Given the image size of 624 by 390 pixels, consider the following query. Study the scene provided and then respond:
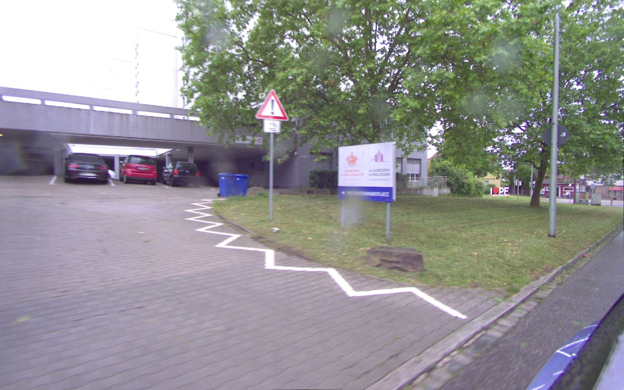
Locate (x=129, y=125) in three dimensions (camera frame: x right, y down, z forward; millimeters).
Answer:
(-10177, -3623, 18409)

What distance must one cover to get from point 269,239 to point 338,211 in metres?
4.65

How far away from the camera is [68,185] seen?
47.8 ft

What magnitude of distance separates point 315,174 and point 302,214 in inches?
508

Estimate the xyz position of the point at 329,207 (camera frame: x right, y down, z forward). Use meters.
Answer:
(0.80, 0.57, 11.97)

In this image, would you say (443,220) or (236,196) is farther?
(236,196)

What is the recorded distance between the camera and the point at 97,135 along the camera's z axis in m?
17.7

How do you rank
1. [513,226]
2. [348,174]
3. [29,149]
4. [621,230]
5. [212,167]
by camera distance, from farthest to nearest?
[212,167] > [29,149] > [621,230] > [513,226] > [348,174]

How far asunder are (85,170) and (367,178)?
46.8 ft

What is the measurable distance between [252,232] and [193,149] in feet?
65.6

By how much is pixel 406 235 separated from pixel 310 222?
239 centimetres

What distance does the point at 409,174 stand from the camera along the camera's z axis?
32.4 meters

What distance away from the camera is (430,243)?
7.16 m

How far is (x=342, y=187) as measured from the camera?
25.2 ft

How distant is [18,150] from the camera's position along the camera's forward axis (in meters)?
28.9

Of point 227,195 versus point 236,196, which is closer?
point 236,196

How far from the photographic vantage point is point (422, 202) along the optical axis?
1620 centimetres

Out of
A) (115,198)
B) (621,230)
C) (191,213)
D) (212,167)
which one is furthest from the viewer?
(212,167)

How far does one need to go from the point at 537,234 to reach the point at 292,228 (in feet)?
22.6

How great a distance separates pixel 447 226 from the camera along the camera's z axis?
378 inches

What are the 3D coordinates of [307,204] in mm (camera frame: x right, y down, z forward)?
(-22, 474, 11705)

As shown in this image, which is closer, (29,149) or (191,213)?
(191,213)

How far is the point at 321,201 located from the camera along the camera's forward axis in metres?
12.9
